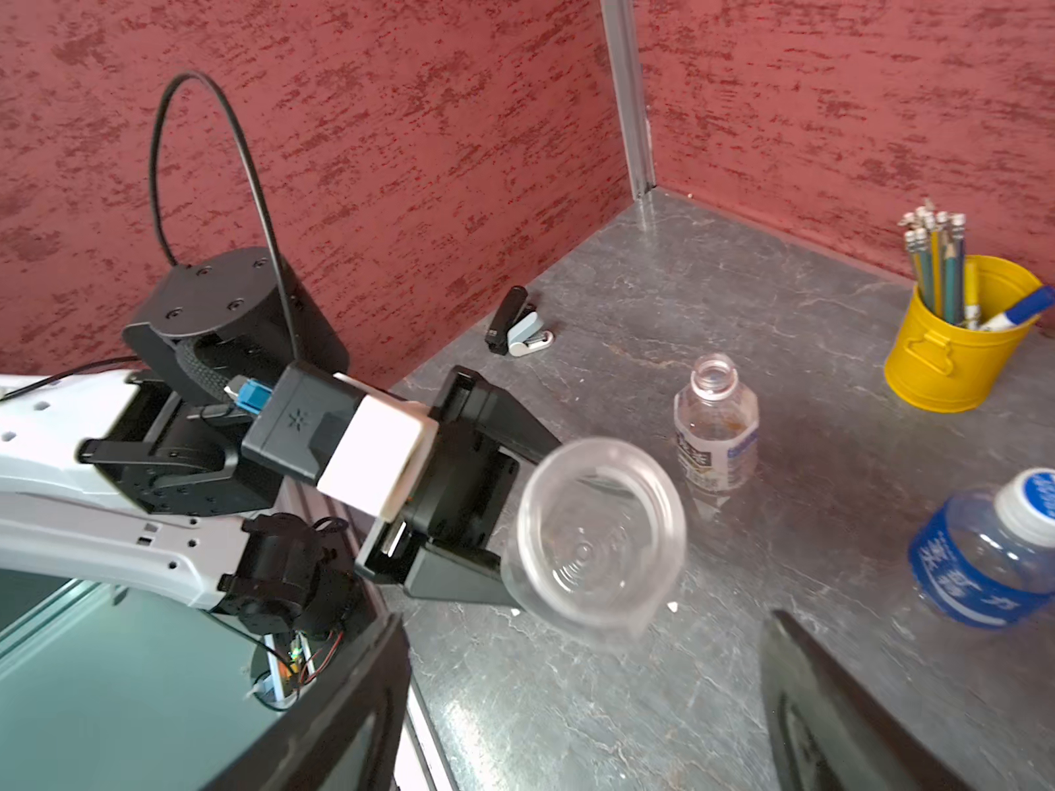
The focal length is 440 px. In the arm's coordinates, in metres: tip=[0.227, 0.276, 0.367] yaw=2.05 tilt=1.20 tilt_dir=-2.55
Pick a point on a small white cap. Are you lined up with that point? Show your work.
Small white cap: at (1044, 506)
Going straight down, the gripper lands at: (698, 763)
Gap right in the picture ≈ 0.191 m
Gap up in the picture ≈ 0.079 m
Picture right, in the arm's axes = (cos(yaw), sin(yaw)) = (cos(2.05), sin(2.05)) = (-0.461, 0.887)
Picture up, in the arm's axes = (-sin(yaw), cos(yaw)) = (-0.887, -0.461)
Move = gap right · picture right + gap up · picture up = 0.191 · (-0.461, 0.887) + 0.079 · (-0.887, -0.461) = (-0.158, 0.133) m
Target = tip + move = (0.227, 0.276) + (-0.158, 0.133) = (0.069, 0.409) m
Distance to move = √((-0.158)² + 0.133²) = 0.207 m
Lined up (within 0.02 m)? 0.207 ≥ 0.02, so no
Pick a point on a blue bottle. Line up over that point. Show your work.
Blue bottle: at (1000, 548)
Going straight down, the gripper lands at: (698, 763)
Gap right in the picture ≈ 0.183 m
Gap up in the picture ≈ 0.075 m
Picture right, in the arm's axes = (cos(yaw), sin(yaw)) = (cos(2.05), sin(2.05)) = (-0.461, 0.887)
Picture up, in the arm's axes = (-sin(yaw), cos(yaw)) = (-0.887, -0.461)
Move = gap right · picture right + gap up · picture up = 0.183 · (-0.461, 0.887) + 0.075 · (-0.887, -0.461) = (-0.151, 0.128) m
Target = tip + move = (0.227, 0.276) + (-0.151, 0.128) = (0.076, 0.404) m
Distance to move = √((-0.151)² + 0.128²) = 0.198 m
Lined up before moving (within 0.02 m)? 0.198 ≥ 0.02, so no
